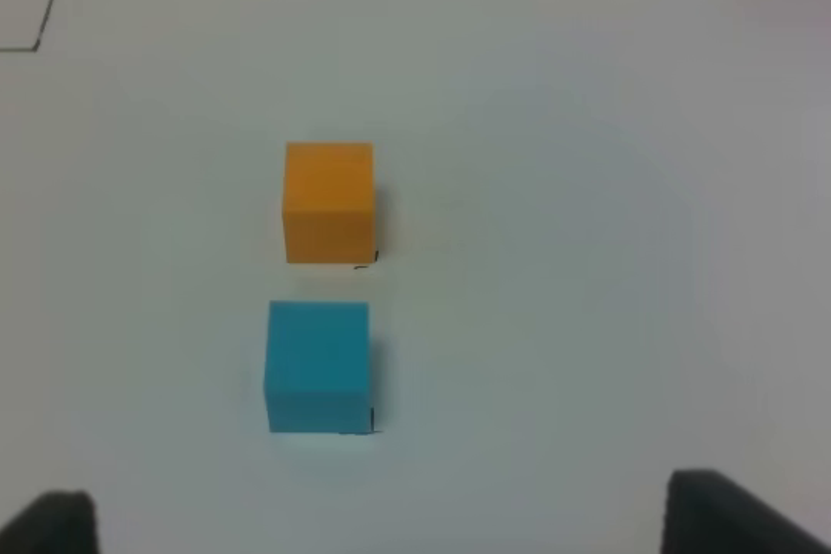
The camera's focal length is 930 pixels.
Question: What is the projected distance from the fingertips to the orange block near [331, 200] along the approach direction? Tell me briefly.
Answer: Looks like 29.7cm.

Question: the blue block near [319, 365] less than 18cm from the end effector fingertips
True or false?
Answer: false

